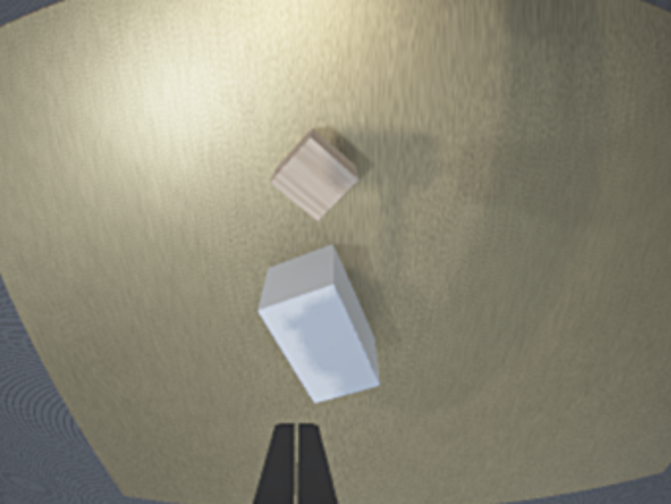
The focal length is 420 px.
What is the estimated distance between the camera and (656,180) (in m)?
0.352

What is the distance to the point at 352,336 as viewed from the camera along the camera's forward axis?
0.348 m

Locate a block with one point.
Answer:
(314, 174)

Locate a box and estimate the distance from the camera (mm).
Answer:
(320, 325), 342 mm

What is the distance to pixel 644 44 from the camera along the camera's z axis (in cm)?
29.1

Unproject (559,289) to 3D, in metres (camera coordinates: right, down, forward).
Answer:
(0.245, 0.033, 0.413)

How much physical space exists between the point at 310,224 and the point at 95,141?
0.214m

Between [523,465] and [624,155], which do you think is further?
[523,465]

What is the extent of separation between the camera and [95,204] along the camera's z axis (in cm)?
35.9

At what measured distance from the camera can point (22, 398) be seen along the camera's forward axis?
158.2cm

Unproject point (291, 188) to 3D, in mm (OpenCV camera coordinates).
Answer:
(-33, -49, 319)

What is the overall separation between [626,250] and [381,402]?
13.46 inches

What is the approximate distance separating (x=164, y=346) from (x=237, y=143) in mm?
252

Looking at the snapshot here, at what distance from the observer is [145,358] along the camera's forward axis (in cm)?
45.1

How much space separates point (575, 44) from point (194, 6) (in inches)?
12.45

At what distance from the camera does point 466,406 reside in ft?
1.620

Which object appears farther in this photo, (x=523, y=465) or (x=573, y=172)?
(x=523, y=465)

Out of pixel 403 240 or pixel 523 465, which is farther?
pixel 523 465

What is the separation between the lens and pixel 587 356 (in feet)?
1.509
